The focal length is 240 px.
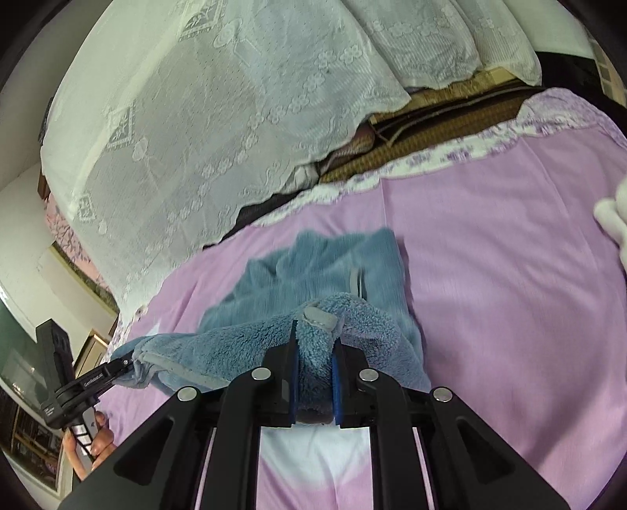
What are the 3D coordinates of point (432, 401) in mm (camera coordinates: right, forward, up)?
(40, 66, -46)

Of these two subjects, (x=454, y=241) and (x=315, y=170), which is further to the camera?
(x=315, y=170)

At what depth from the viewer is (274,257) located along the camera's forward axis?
1.362ft

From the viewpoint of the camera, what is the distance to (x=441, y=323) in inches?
7.78

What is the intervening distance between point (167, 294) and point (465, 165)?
0.87 metres

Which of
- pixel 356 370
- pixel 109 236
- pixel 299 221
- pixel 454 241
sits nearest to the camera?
pixel 356 370

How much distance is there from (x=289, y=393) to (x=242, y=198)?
0.68 m

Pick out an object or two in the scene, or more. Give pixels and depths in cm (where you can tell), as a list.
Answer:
- white garment (611, 220)
- blue fleece garment (325, 267)
- woven mat (439, 133): 43.4 cm

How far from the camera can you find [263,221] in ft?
1.97

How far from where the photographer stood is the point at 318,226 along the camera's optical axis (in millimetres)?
402

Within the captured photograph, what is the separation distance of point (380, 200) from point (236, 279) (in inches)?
12.97

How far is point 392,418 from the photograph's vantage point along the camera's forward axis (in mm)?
61

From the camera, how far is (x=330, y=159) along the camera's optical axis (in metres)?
0.55

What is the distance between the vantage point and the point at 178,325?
486 millimetres

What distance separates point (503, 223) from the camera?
8.34 inches

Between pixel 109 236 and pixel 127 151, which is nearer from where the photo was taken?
pixel 127 151

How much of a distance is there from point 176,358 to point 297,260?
0.788ft

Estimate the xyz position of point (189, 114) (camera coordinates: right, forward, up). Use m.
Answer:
(-0.344, 0.498, 0.417)
